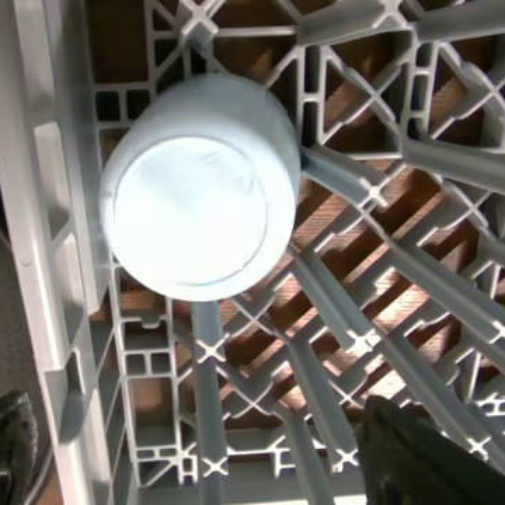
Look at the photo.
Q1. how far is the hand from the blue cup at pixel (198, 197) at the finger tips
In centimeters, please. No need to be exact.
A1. 6

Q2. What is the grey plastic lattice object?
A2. It is a rack, like one used for holding dishes.

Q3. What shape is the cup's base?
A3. The cup's base is round.

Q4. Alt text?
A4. A pale cup rests upside down in a grey plastic rack above a brown wooden surface.

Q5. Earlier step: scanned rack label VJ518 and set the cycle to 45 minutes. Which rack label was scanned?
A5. The scanned rack label was VJ518.

